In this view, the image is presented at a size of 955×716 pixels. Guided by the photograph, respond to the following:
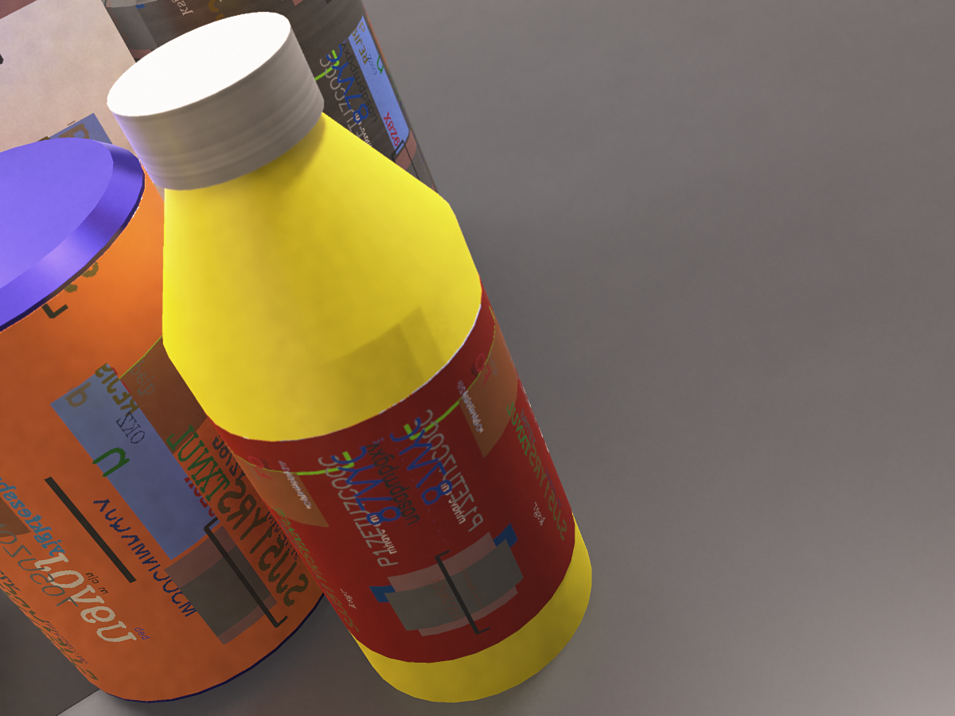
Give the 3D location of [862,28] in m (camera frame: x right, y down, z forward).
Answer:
(0.134, -0.115, 0.381)

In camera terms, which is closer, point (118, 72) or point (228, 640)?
point (228, 640)

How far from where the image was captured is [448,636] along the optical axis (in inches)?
8.36

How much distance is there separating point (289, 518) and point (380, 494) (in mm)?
22

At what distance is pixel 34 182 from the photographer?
21.6 centimetres

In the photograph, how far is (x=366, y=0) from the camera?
55.7cm

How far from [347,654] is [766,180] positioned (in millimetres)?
188

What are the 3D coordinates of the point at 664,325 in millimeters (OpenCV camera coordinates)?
(51, -9, 296)

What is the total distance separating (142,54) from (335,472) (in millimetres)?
155

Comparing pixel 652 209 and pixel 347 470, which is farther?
pixel 652 209

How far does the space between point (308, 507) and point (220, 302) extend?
42 millimetres

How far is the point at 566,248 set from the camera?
337mm

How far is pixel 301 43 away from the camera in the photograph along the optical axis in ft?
0.933

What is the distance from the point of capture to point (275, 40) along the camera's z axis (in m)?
0.161

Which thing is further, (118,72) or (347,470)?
(118,72)

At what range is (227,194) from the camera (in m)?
0.164

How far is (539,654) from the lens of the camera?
0.737 feet
